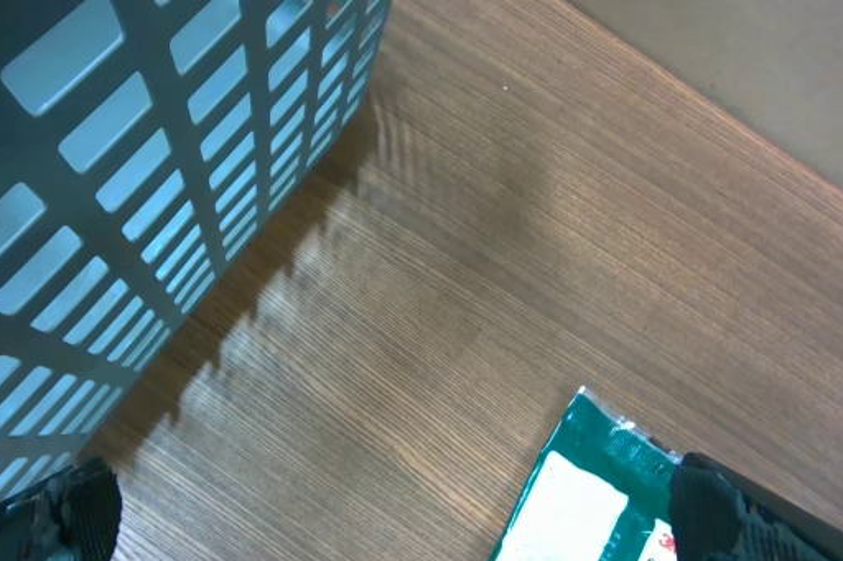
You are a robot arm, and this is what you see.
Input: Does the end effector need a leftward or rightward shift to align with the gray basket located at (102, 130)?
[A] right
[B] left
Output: [B] left
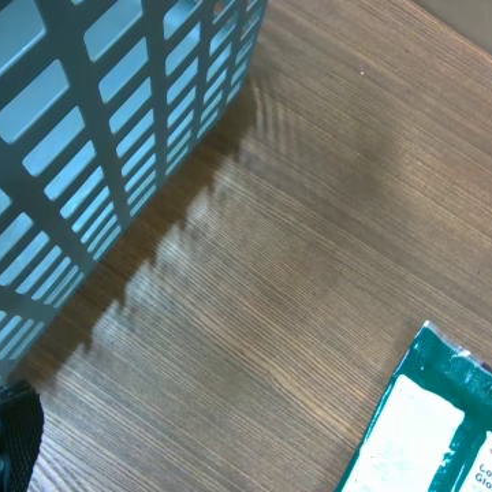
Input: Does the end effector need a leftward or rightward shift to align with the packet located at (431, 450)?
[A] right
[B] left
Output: [A] right
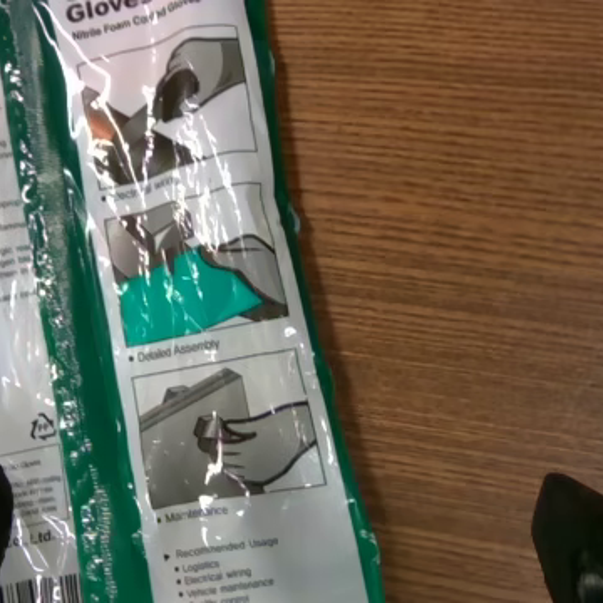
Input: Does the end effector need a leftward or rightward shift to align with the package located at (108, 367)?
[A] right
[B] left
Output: [B] left
